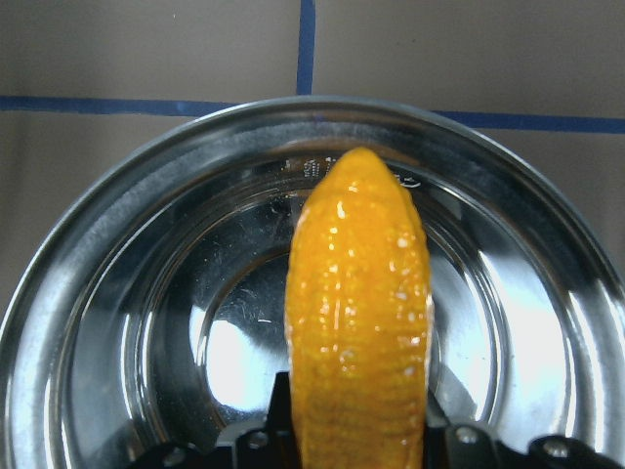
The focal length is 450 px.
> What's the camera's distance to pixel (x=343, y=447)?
Along the camera's viewing axis, pixel (x=343, y=447) is 4.4 in out.
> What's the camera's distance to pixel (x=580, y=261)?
Along the camera's viewing axis, pixel (x=580, y=261) is 6.6 in out.
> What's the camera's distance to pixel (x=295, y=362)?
Along the camera's viewing axis, pixel (x=295, y=362) is 4.7 in out.
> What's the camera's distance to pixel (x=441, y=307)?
Along the camera's viewing axis, pixel (x=441, y=307) is 9.4 in out.
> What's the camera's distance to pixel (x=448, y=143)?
Along the camera's viewing axis, pixel (x=448, y=143) is 6.6 in out.
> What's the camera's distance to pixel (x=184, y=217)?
Along the camera's viewing axis, pixel (x=184, y=217) is 7.6 in out.
